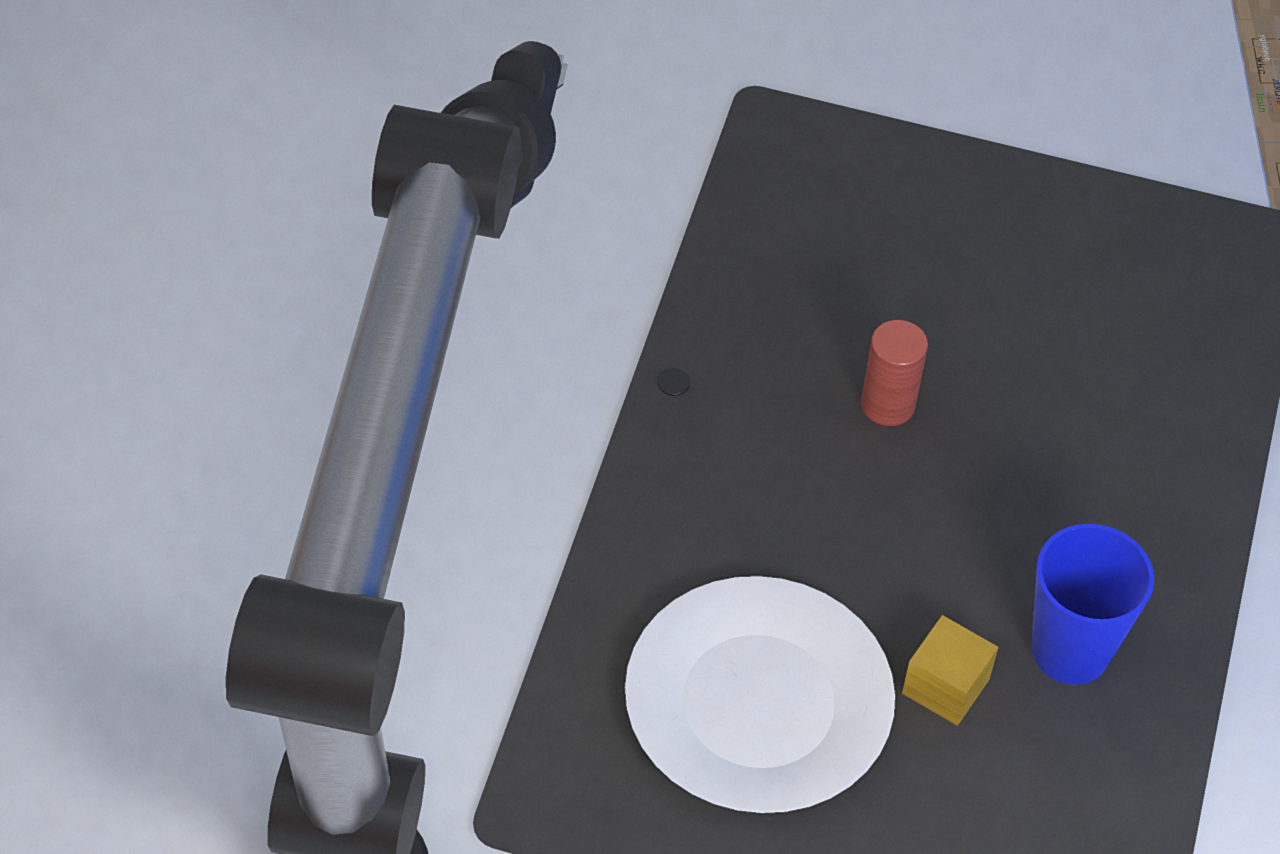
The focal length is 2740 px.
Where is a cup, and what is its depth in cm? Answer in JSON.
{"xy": [1088, 588], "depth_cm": 178.2}
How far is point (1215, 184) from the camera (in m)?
2.035
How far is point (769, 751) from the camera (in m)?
1.741
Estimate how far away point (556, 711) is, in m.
1.757
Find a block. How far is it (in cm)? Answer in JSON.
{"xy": [949, 670], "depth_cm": 173.6}
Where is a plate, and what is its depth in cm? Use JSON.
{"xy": [760, 694], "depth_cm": 176.4}
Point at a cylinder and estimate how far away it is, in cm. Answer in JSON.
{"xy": [894, 372], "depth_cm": 184.3}
